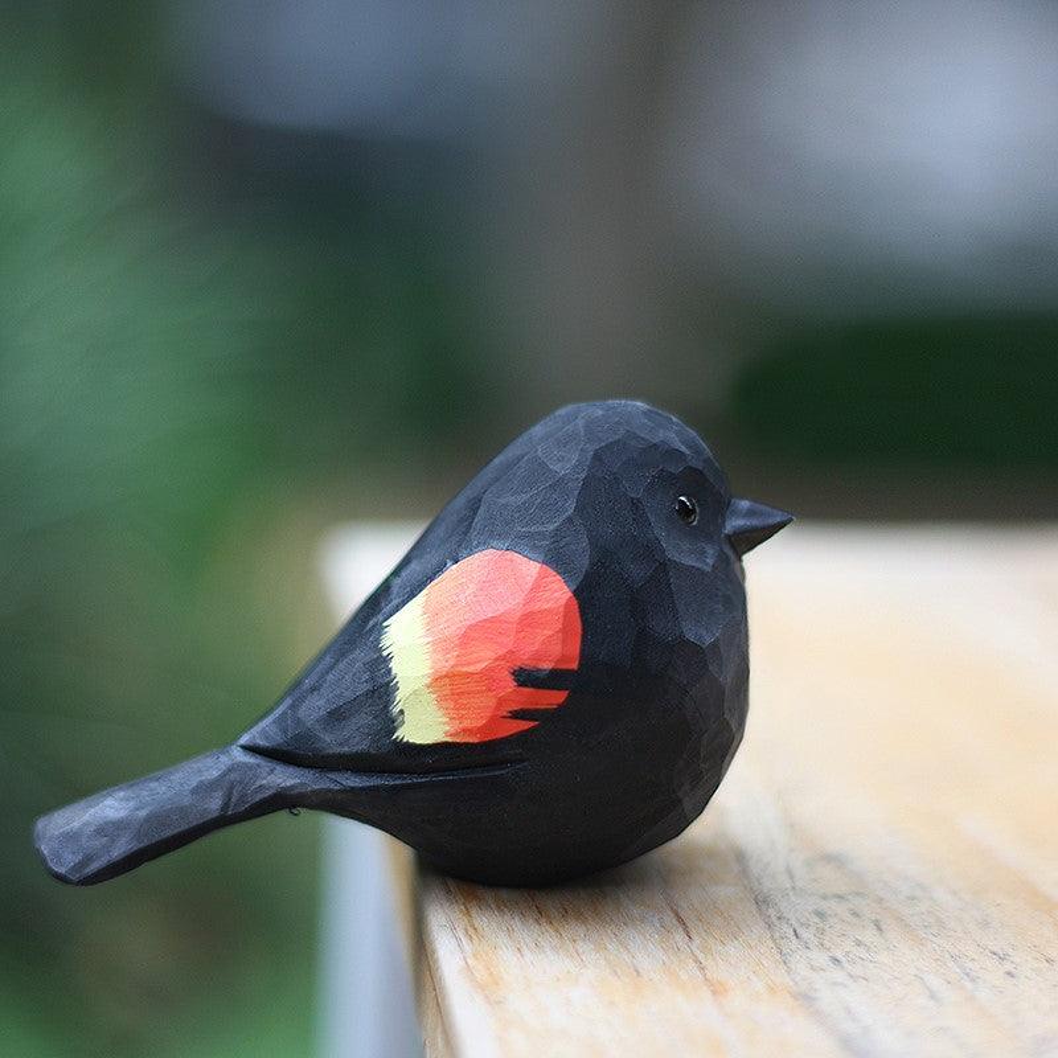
Distance, the carved wooden bird figurine near (500, 676) to pixel (959, 784)? Approximately 11.3 centimeters.
Distance, pixel (475, 497) to pixel (603, 702)? Approximately 3.4 centimeters.
the depth at the carved wooden bird figurine? Approximately 28.4 centimeters.
depth of pixel (475, 497) Approximately 30.2 centimeters.
Guess how far pixel (603, 702) is from the lens. Approximately 28.5 centimeters.
